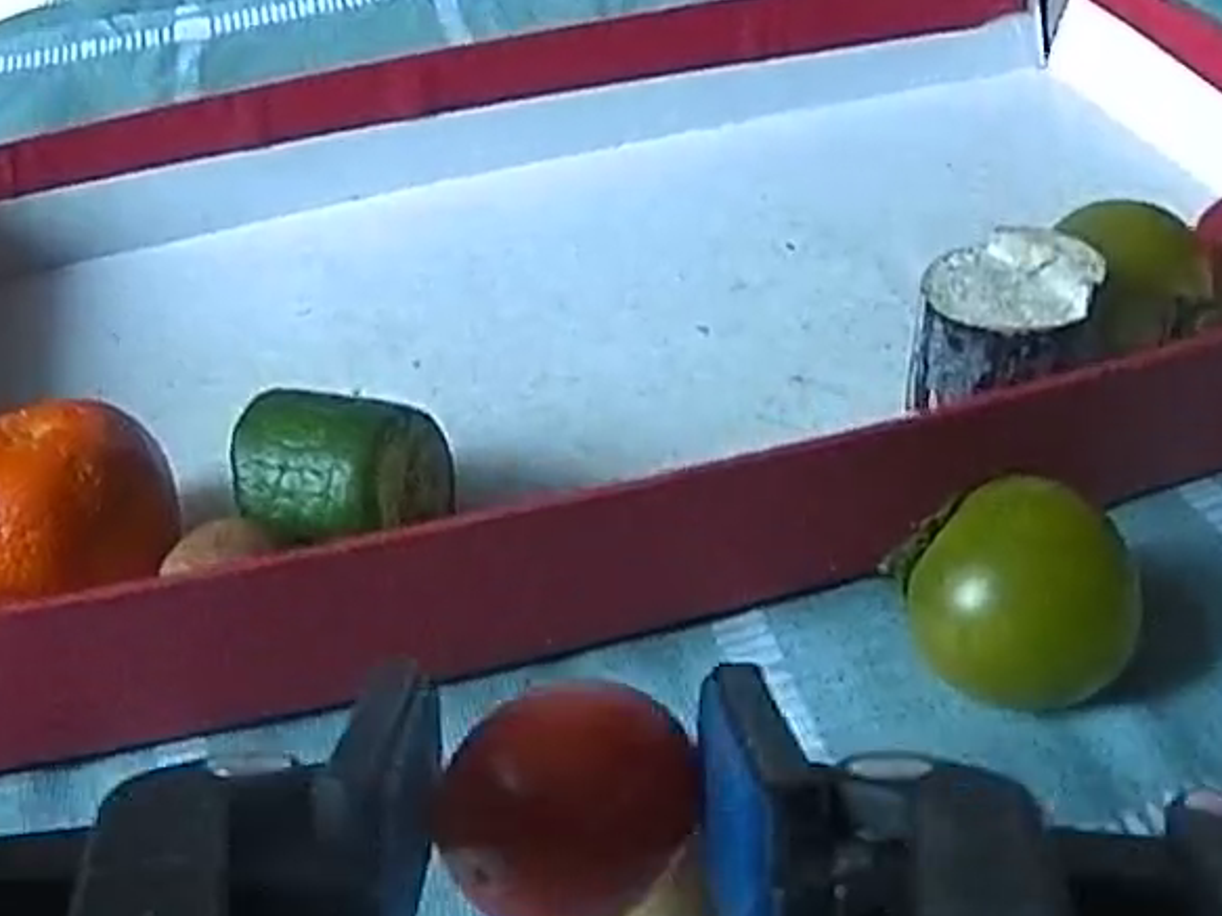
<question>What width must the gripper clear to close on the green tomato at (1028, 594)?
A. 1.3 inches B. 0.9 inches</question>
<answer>A. 1.3 inches</answer>
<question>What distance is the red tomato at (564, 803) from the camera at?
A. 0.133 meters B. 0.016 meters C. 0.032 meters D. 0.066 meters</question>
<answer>A. 0.133 meters</answer>
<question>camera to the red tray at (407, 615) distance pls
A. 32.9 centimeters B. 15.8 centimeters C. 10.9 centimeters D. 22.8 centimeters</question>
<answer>D. 22.8 centimeters</answer>
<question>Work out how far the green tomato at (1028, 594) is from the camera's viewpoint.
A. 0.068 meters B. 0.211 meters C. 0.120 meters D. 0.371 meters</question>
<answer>B. 0.211 meters</answer>
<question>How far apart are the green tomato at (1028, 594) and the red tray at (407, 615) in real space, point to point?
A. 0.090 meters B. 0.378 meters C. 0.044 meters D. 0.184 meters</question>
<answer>A. 0.090 meters</answer>
